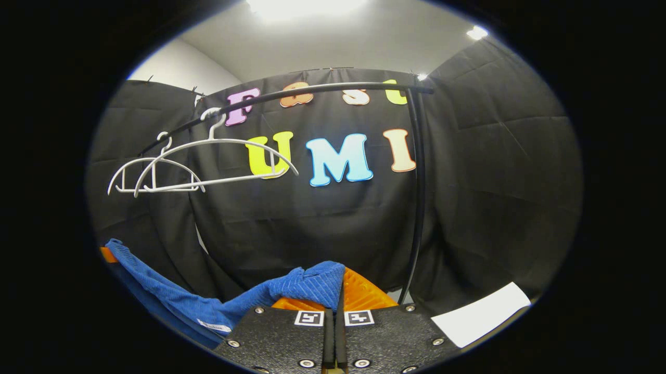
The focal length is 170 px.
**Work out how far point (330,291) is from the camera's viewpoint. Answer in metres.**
0.093 metres

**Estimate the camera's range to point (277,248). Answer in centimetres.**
88.0 centimetres

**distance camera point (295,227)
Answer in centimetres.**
89.3 centimetres

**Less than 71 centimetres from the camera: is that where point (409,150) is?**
No

